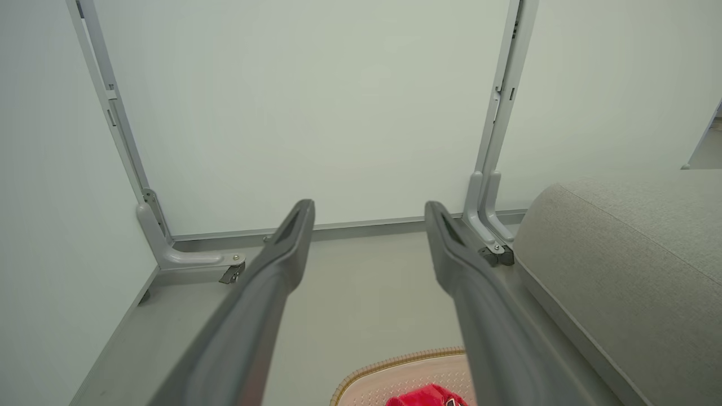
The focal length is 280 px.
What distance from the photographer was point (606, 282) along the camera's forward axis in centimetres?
47.1

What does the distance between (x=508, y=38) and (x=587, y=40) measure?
0.812ft

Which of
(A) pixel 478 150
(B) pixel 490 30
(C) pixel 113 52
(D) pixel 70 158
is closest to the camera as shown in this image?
(D) pixel 70 158

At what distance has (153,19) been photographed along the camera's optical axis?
557mm

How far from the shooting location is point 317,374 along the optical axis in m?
0.552

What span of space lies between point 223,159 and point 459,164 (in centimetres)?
68.7

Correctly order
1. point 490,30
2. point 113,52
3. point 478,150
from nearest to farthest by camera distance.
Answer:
point 113,52 < point 490,30 < point 478,150

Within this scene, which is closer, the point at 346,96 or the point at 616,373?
the point at 616,373

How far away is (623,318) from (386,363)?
0.403 meters

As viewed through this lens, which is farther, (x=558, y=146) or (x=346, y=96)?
(x=558, y=146)

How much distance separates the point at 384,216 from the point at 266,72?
21.05 inches

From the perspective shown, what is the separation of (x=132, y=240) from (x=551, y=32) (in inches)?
45.62

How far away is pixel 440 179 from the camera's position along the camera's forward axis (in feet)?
2.876

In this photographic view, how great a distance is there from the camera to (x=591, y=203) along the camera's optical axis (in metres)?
0.534

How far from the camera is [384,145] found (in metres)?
0.790

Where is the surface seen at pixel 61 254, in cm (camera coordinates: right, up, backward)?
(-47.5, -9.4, -41.3)

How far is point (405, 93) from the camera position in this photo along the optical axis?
28.91 inches

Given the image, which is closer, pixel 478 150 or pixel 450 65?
pixel 450 65

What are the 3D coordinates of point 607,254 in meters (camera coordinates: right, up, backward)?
(0.436, -0.105, -0.474)

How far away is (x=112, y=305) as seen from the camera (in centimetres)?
51.6

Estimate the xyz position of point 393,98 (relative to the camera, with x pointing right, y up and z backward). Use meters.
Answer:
(0.087, 0.255, -0.735)

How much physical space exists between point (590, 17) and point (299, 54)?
786mm

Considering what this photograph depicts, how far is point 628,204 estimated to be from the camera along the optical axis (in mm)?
494
